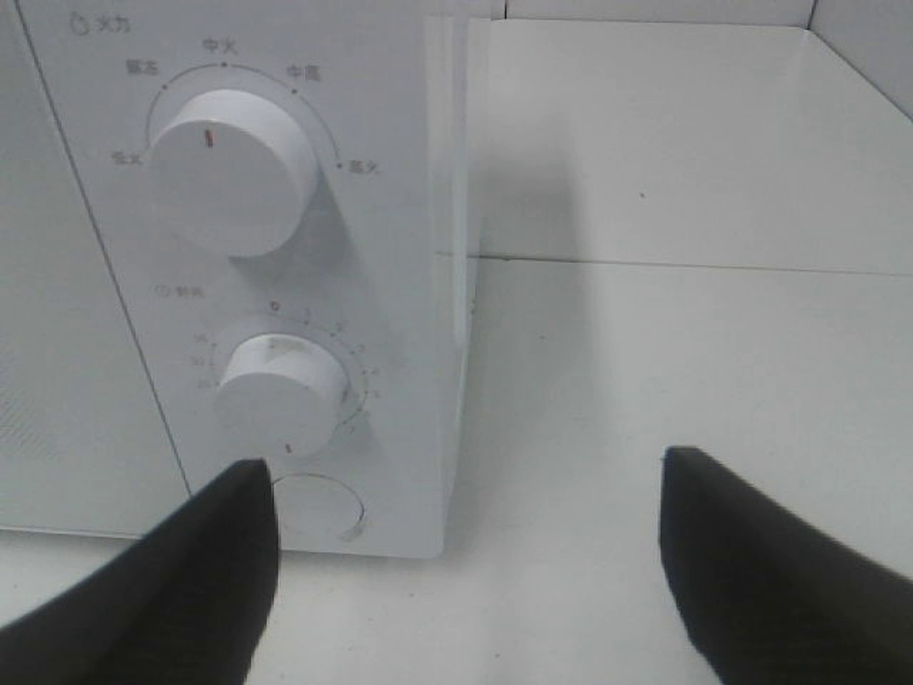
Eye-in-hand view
Am I right that the round button at x=233, y=164 is wider than 2 centimetres?
Yes.

